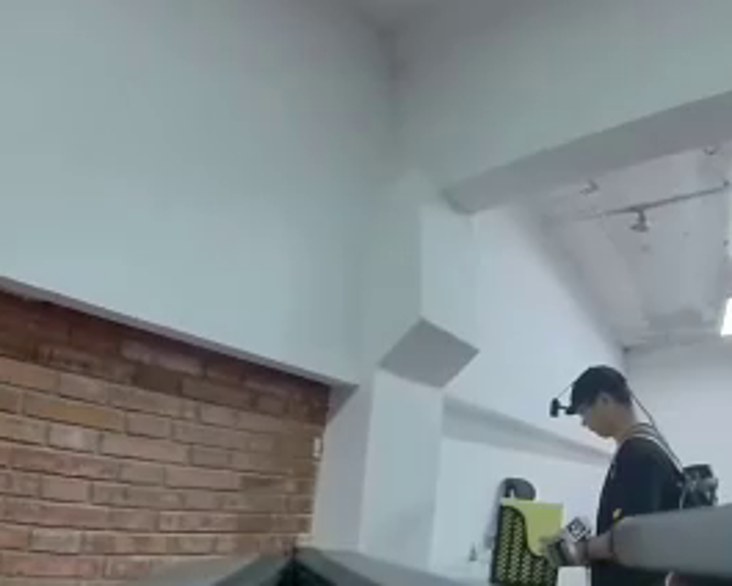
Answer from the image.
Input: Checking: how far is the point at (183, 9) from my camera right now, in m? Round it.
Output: 1.07 metres
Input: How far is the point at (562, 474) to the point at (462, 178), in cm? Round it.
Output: 298 centimetres
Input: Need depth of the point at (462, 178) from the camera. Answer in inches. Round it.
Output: 58 inches
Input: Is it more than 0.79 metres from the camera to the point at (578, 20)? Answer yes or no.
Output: yes
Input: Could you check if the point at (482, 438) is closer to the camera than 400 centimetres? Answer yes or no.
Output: yes
